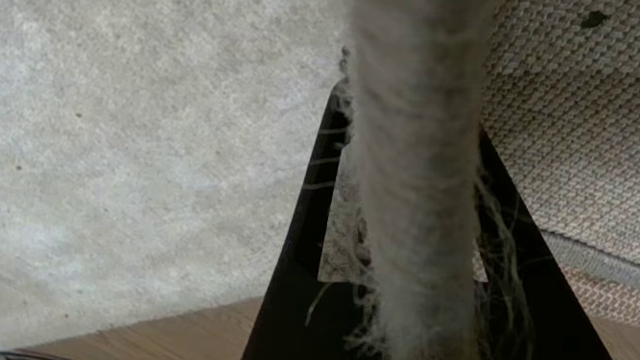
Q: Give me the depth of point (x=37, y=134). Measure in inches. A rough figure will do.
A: 16
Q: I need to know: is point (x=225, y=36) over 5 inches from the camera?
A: yep
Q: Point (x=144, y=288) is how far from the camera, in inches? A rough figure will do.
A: 22
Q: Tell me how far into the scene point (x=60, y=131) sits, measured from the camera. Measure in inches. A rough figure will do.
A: 16
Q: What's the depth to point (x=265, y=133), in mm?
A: 363
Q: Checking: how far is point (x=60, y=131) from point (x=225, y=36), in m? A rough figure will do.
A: 0.15
